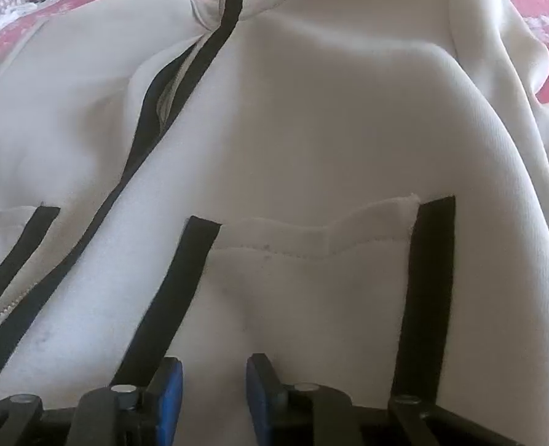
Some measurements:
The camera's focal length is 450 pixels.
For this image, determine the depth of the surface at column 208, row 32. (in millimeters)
339 millimeters
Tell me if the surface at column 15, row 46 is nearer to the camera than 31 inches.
Yes
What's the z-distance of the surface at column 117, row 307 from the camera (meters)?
0.157 meters
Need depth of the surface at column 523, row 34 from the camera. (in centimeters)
19.9 centimeters
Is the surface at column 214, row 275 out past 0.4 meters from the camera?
No
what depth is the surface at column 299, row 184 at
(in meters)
0.193 meters
